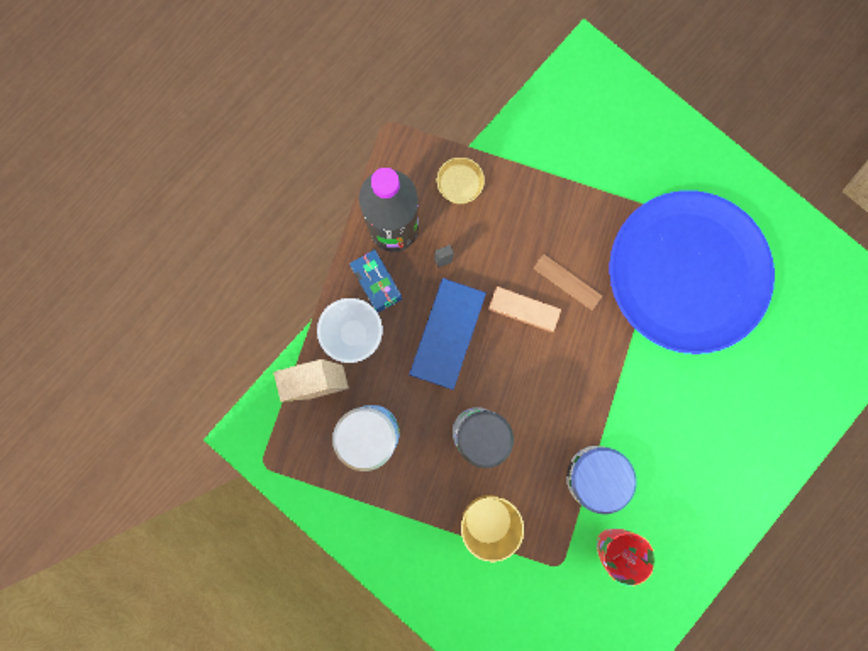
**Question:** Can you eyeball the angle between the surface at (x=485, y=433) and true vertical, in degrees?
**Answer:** around 90°

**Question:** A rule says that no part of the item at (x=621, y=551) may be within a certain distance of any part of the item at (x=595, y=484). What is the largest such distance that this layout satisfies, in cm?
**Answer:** around 2 cm

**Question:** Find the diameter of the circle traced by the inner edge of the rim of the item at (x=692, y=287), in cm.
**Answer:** around 22 cm

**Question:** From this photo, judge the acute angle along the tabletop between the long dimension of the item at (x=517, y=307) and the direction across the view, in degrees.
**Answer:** around 20°

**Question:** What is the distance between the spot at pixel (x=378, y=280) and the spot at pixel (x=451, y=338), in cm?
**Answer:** around 12 cm

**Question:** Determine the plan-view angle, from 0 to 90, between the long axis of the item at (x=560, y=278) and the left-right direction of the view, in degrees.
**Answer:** around 36°

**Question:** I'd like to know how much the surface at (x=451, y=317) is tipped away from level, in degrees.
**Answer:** around 0°

